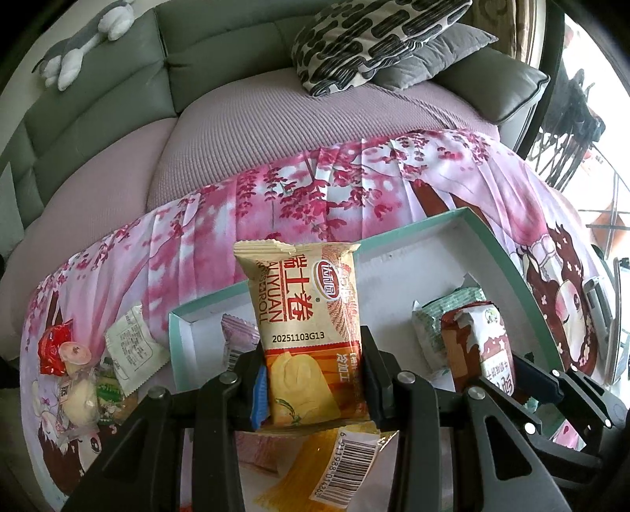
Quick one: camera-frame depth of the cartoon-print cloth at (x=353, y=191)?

25.6 cm

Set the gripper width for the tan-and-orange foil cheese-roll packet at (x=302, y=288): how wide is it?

4.2 cm

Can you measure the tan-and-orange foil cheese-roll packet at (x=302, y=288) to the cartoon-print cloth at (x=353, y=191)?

18.8 cm

